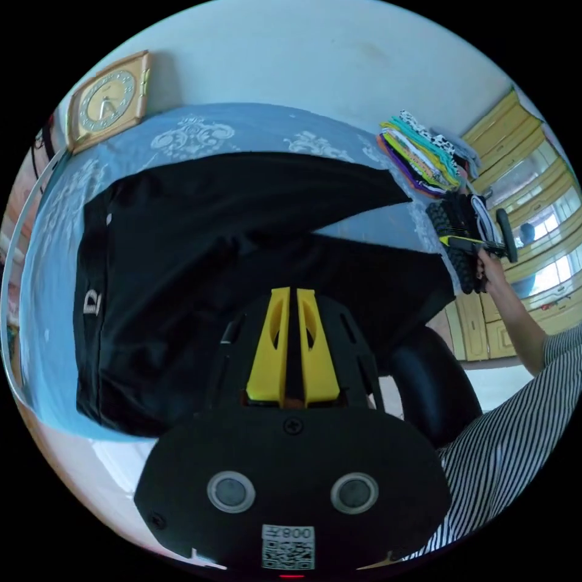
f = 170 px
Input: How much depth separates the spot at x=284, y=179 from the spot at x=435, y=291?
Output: Depth difference is 6.1 centimetres.
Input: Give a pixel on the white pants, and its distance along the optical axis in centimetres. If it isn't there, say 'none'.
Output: none
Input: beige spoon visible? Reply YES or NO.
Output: NO
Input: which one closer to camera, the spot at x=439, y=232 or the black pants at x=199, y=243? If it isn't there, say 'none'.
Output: The black pants at x=199, y=243 is in front.
